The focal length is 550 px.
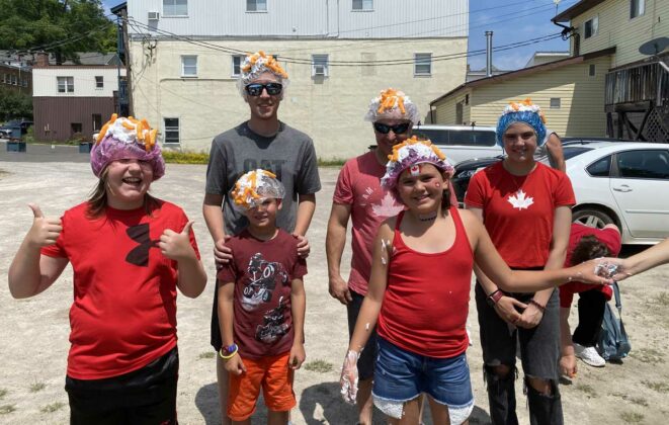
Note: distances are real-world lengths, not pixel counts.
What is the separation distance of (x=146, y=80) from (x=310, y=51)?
8.87 meters

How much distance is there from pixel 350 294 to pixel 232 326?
2.37ft

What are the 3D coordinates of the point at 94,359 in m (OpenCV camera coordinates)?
(-0.97, 0.59, 2.23)

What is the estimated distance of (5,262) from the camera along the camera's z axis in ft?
23.7

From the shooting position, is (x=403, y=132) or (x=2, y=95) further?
(x=2, y=95)

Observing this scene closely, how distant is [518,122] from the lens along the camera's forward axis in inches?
113

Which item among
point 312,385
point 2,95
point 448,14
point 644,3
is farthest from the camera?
point 2,95

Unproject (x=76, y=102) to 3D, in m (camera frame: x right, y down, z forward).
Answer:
(-22.11, -9.41, 47.41)

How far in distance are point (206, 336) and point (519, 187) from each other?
125 inches

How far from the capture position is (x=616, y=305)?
4586 millimetres

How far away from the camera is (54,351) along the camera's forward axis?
14.8 feet

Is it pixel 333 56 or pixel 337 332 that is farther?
pixel 333 56

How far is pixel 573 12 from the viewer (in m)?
24.0

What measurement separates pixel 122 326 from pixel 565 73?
22.1 metres

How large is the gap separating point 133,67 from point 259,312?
97.8ft

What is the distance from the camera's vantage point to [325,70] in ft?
96.3

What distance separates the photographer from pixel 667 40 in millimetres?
12656

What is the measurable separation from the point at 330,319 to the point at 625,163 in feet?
16.7

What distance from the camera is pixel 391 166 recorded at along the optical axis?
2523 millimetres

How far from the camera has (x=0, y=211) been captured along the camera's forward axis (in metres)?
10.5

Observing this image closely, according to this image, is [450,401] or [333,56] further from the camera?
[333,56]

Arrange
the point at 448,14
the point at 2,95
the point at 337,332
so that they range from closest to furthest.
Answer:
the point at 337,332 → the point at 448,14 → the point at 2,95

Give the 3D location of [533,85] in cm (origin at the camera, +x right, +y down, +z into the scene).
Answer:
(773, -493, 2147)
